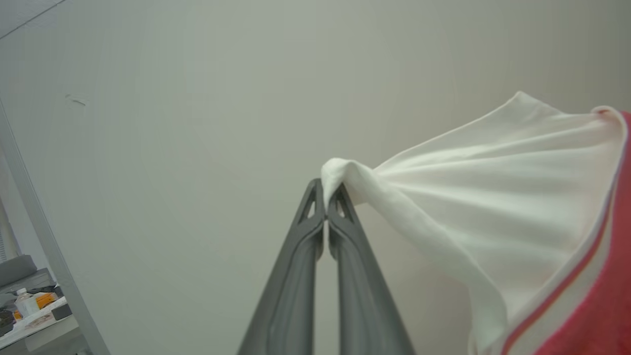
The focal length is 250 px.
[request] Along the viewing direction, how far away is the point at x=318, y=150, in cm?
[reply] 34.6 centimeters
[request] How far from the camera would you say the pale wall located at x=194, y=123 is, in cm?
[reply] 30.9 centimeters
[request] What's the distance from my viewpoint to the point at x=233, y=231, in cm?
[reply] 35.5 centimeters
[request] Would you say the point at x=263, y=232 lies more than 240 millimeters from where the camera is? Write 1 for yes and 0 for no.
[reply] 1
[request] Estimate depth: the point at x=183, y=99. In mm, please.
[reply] 305 millimeters
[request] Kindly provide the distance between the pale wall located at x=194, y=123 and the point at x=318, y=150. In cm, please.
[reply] 16.4 centimeters
